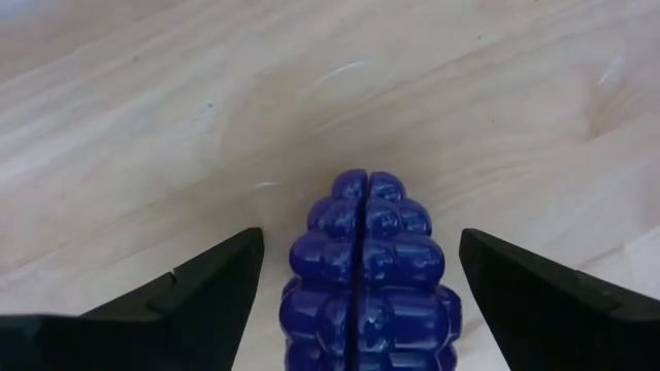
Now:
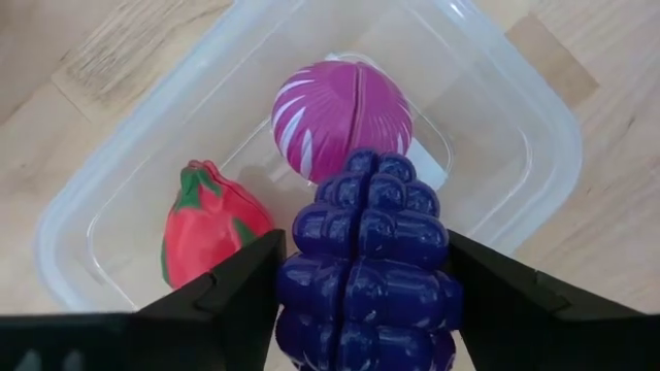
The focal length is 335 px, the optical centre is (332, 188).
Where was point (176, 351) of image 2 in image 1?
on the gripper
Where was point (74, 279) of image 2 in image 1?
out of view
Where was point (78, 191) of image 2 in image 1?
out of view
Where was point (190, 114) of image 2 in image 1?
out of view
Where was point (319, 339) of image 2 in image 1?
on the gripper
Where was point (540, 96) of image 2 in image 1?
out of view
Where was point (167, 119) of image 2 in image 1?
out of view
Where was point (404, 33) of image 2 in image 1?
out of view
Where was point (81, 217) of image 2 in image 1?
out of view
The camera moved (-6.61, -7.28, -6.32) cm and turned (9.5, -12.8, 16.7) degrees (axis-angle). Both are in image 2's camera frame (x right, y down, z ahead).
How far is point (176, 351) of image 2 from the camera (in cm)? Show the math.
Same point in image 1: it moves with the camera, so can't triangulate
Estimated depth ≈ 4.6 cm
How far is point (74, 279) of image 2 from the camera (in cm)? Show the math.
Same point in image 1: out of view, so can't triangulate
Estimated depth ≈ 17.1 cm
